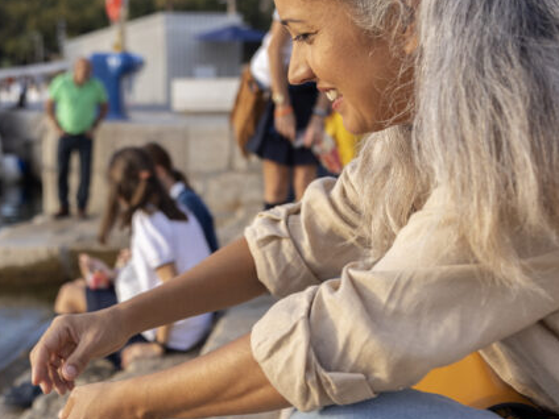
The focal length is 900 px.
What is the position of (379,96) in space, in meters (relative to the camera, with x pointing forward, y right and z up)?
(1.29, 0.14, 0.16)

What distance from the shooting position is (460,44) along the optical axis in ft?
3.57

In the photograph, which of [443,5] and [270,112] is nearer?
[443,5]

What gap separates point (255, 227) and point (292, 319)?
1.72ft

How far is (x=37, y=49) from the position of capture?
156 feet

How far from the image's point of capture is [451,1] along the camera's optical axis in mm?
1114

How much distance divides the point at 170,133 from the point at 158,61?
805 inches

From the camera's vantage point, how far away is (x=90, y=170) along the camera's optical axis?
29.3 ft

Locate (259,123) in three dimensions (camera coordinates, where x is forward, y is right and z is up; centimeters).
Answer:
(539, -13, 50)

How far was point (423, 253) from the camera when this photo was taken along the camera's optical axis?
1103 millimetres

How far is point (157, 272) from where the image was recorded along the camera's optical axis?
4.06 m

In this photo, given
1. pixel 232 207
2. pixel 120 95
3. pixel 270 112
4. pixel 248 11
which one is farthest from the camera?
pixel 248 11

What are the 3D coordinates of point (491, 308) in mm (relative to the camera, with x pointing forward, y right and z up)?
(1095, 250, -120)

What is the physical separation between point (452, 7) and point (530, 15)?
3.8 inches

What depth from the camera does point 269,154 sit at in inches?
207

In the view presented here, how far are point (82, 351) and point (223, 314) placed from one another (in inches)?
113

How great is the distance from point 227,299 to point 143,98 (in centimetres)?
2790

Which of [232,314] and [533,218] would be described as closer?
[533,218]

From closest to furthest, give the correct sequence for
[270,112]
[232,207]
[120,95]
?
1. [270,112]
2. [232,207]
3. [120,95]

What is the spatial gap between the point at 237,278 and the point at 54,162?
7.97 metres

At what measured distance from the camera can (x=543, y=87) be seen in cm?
107

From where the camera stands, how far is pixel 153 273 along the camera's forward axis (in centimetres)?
410
